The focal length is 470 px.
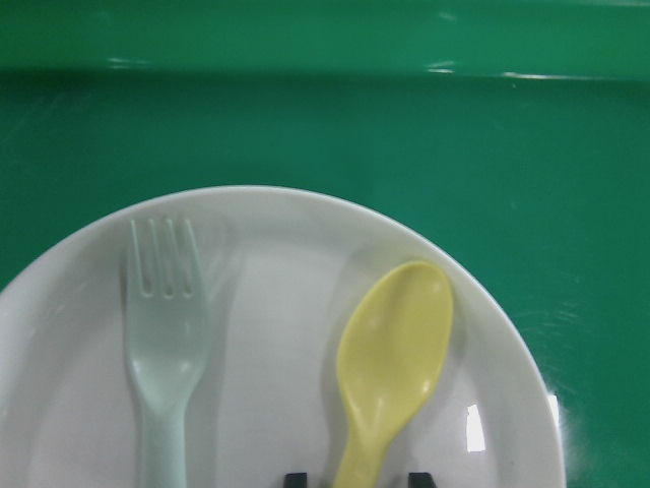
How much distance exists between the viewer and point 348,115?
15.4 cm

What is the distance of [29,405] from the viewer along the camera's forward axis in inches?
5.72

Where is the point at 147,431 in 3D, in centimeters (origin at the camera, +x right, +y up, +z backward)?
(-5.5, -5.8, -14.6)

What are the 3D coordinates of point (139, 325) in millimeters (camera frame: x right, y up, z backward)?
(-57, -25, -146)

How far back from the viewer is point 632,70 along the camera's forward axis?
6.01 inches

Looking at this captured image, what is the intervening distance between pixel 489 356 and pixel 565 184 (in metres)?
0.064

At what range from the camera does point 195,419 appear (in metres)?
0.149

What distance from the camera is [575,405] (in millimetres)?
160

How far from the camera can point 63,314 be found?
144 mm

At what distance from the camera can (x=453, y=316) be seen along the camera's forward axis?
146 millimetres

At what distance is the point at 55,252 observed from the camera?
0.132 meters

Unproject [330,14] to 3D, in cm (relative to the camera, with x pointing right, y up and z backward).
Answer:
(0.2, 6.5, -13.2)

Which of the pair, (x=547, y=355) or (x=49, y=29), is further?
(x=547, y=355)

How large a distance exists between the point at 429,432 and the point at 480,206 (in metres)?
0.075

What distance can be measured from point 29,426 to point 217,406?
0.058 meters

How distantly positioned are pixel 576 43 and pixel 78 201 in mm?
164

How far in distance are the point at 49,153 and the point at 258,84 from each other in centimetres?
7.1

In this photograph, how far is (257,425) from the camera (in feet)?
0.495

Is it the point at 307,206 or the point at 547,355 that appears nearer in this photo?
the point at 307,206

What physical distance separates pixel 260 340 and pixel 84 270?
2.24 inches
